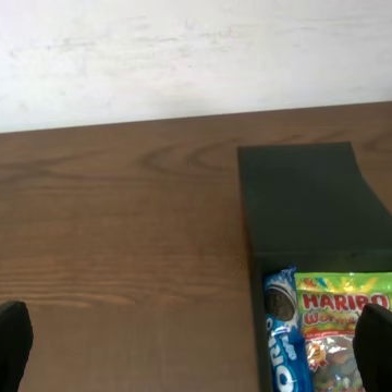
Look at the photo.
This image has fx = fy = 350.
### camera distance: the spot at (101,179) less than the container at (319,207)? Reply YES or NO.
NO.

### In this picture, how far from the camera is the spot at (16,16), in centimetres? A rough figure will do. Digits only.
55

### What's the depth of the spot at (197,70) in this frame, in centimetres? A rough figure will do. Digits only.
63

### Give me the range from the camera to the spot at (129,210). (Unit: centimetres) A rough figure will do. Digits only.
58

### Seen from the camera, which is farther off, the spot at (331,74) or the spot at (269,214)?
spot at (331,74)

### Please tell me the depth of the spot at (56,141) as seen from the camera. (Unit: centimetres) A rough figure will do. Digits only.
67

